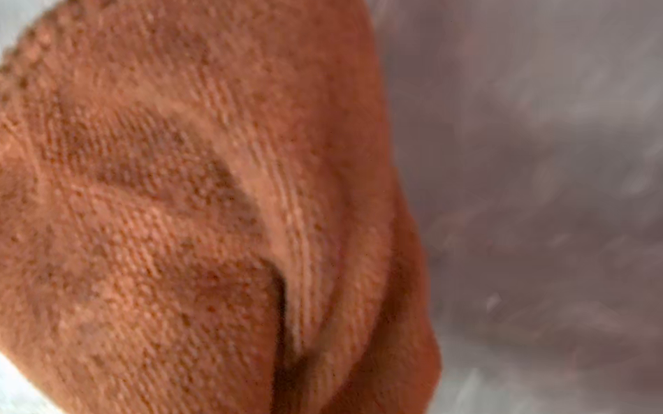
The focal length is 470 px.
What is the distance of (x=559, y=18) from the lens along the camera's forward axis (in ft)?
0.593

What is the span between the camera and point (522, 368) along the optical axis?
18.1 cm

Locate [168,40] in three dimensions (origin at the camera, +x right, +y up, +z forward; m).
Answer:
(-0.024, 0.023, 0.066)

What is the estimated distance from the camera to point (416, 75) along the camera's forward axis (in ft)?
0.591

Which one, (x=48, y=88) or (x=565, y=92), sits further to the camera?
(x=565, y=92)

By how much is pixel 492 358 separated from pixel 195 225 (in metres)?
0.141

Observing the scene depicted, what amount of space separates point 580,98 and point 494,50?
3.0 centimetres

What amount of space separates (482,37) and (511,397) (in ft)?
0.378

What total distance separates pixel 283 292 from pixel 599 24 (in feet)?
0.504

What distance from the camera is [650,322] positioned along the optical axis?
0.181m

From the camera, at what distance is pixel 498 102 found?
0.180 metres

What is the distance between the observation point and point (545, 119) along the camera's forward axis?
18.1 cm

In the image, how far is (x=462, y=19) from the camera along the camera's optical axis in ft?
0.592

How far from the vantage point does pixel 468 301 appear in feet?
0.592

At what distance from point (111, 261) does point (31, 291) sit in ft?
0.047

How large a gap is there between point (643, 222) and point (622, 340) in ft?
0.119

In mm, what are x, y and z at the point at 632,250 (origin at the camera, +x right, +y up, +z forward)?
(92, -14, 181)

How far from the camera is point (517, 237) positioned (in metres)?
0.181

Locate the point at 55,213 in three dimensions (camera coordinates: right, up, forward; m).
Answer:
(-0.043, -0.001, 0.065)
